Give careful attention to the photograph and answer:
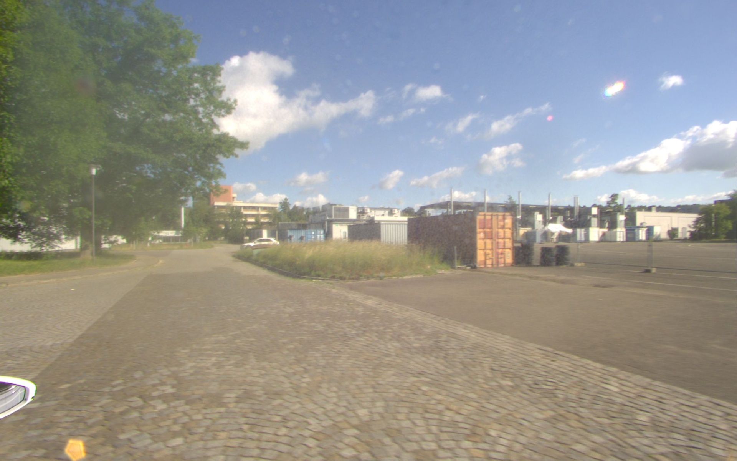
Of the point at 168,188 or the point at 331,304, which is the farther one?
the point at 168,188

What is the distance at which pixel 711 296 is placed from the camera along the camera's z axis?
31.3ft

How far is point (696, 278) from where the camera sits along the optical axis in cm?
1298

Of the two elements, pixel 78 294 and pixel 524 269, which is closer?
pixel 78 294

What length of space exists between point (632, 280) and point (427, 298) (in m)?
8.08

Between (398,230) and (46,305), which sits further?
(398,230)

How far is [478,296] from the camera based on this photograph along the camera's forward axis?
982 centimetres

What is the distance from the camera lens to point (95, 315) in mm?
7451

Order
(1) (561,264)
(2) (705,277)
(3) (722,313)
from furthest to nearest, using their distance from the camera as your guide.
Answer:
(1) (561,264) → (2) (705,277) → (3) (722,313)

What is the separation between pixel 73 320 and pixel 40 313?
52.5 inches

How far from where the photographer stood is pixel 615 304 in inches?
333

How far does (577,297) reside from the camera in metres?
9.39

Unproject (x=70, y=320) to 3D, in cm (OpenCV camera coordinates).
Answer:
(-554, 148, 699)

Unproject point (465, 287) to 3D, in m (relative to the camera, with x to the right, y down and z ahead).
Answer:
(2.94, 1.47, 11.55)

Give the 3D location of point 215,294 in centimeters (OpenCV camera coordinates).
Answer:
(-421, 150, 1032)

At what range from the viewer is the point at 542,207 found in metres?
71.7

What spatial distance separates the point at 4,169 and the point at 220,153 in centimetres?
1223

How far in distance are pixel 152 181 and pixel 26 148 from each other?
52.3ft

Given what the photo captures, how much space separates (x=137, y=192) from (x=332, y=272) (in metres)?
17.7

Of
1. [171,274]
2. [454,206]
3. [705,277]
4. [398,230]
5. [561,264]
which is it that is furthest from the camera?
[454,206]

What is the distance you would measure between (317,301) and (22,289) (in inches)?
394

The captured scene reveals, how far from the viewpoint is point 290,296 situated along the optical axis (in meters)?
10.4

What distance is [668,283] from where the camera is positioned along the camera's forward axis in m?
11.9
